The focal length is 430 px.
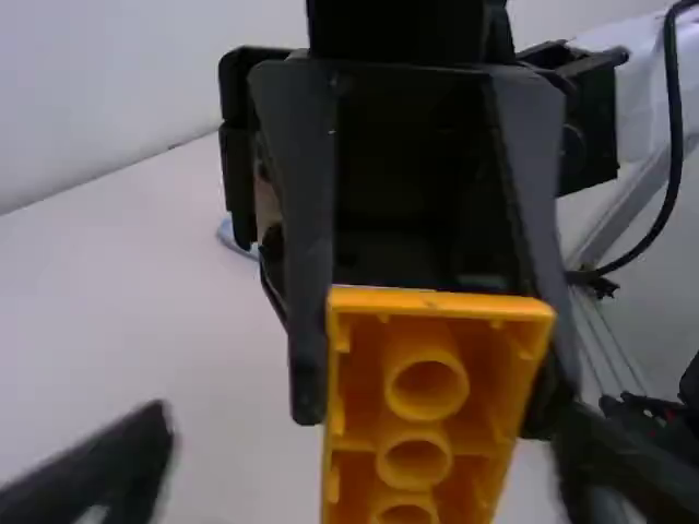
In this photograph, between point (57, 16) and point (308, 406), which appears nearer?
point (308, 406)

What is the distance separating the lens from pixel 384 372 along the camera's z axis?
0.200 ft

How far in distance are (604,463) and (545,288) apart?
0.03 meters

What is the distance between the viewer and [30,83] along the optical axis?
0.41m

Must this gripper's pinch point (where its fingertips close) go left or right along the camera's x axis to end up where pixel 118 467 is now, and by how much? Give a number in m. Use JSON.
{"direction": "left", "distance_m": 0.043}

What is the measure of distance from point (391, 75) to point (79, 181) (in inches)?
21.76

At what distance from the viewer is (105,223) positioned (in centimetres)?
46.7

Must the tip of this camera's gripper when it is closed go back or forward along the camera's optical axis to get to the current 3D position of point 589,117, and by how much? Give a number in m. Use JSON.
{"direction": "forward", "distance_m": 0.097}

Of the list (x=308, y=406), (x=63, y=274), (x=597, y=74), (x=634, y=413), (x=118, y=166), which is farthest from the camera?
(x=118, y=166)

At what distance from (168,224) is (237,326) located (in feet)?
0.59

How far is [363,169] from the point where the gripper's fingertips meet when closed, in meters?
0.07

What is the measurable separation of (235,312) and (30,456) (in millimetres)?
204

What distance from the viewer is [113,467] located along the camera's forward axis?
0.07 meters

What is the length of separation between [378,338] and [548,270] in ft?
0.11

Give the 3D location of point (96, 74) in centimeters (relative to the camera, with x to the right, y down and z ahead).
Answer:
(-29.7, -21.7, 47.7)

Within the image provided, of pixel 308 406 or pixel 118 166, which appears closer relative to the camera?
pixel 308 406

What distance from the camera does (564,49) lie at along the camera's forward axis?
0.698ft

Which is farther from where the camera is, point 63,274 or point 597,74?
point 63,274

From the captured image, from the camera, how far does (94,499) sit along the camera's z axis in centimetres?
6.9

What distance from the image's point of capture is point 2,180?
0.42 m

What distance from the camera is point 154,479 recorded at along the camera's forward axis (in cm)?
8.7

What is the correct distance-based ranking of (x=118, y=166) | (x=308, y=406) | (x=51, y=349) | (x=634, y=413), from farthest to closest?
1. (x=118, y=166)
2. (x=634, y=413)
3. (x=51, y=349)
4. (x=308, y=406)

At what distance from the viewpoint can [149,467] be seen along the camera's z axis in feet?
0.28

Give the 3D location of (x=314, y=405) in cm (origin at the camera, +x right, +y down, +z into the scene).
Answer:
(-0.7, 2.1, 6.3)

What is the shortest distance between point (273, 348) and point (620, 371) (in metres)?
0.53

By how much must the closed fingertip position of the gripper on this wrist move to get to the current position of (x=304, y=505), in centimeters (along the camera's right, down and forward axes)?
(-4.0, 14.0, 21.4)

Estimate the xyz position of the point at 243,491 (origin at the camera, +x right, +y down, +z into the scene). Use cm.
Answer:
(-8.2, 15.9, 29.9)
